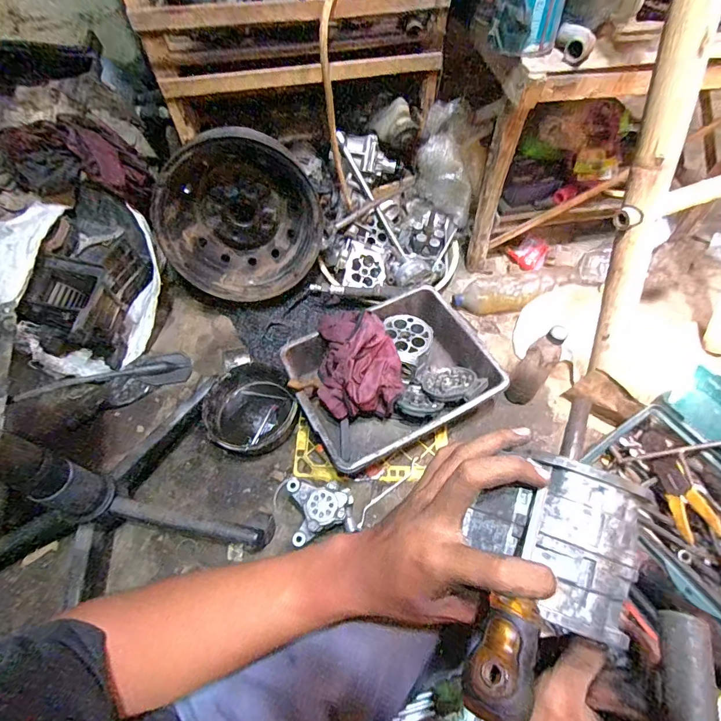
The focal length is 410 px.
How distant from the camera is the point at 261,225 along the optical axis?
1039mm

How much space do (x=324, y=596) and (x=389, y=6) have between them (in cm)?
99.3

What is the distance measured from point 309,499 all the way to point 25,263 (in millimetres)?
702

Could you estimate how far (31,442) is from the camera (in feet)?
2.763

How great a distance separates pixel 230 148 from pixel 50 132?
345mm

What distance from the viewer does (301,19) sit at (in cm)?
77.0

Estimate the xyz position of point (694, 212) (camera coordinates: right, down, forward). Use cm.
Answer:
(90.0, -39.7, 110.2)

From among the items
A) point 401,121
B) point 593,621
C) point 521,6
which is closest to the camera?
point 593,621

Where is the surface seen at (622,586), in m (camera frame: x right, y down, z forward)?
(0.159, 0.137, 0.249)

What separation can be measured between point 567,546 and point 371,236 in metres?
0.954

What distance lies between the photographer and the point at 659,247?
3.757 feet

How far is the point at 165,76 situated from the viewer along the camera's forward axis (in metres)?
0.819

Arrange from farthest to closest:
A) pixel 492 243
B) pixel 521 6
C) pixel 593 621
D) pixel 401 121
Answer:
pixel 492 243 → pixel 401 121 → pixel 521 6 → pixel 593 621

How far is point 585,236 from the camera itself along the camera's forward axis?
1.174 metres

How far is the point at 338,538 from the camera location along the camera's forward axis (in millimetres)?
326

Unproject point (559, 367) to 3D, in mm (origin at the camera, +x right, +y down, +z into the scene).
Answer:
(459, 17, 945)

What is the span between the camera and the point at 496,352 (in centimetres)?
98.3

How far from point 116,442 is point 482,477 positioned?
874 millimetres

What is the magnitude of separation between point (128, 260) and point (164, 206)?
6.11 inches

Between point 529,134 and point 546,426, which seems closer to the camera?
point 546,426

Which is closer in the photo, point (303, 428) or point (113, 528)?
point (113, 528)

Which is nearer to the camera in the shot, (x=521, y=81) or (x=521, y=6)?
(x=521, y=6)

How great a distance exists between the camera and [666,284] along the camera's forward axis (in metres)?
1.070
